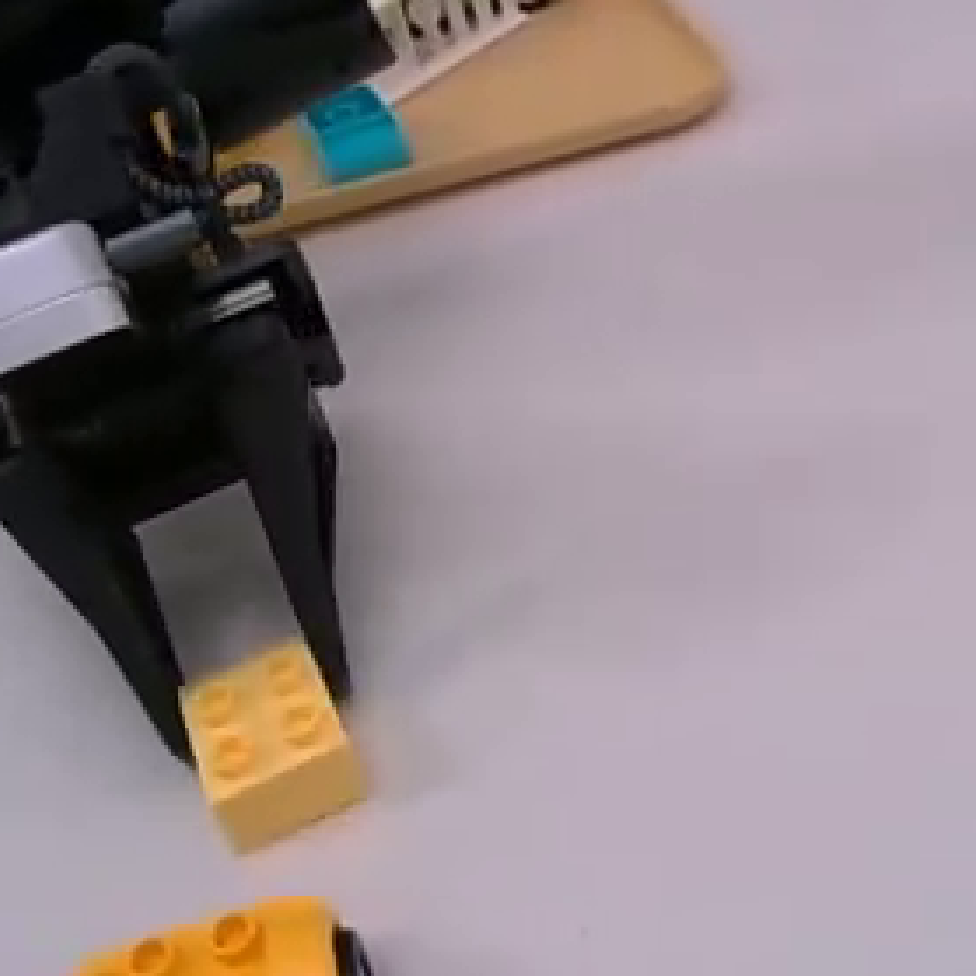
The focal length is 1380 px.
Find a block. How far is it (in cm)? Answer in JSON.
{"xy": [274, 753], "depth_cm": 29.8}
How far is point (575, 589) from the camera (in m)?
0.347
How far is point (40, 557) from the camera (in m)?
0.313
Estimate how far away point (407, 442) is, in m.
0.407
